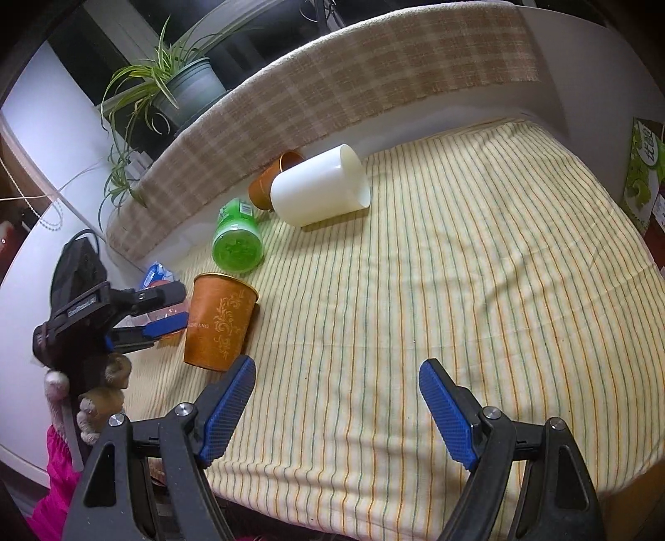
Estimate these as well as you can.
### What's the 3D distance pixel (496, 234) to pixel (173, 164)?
18.3 in

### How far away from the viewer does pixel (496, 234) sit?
7.0 in

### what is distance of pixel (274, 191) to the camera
10.5 in

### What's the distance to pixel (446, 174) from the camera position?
9.5 in

